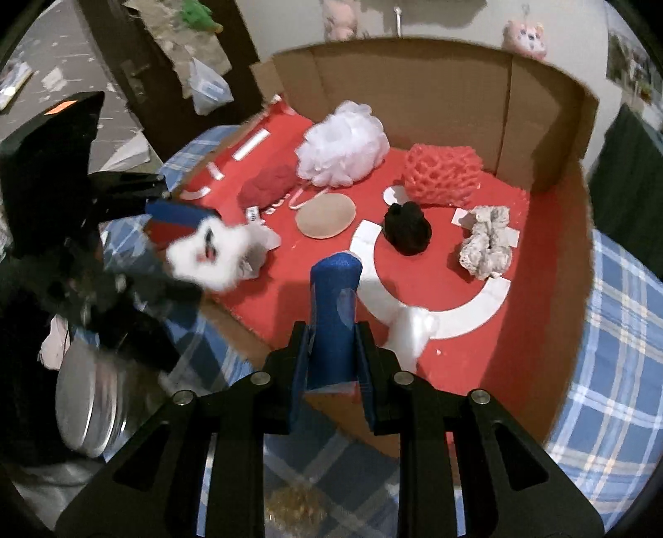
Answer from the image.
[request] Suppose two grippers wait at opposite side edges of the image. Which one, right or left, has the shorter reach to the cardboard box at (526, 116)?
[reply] Right.
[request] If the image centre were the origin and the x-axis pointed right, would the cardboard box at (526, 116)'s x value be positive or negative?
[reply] Positive.
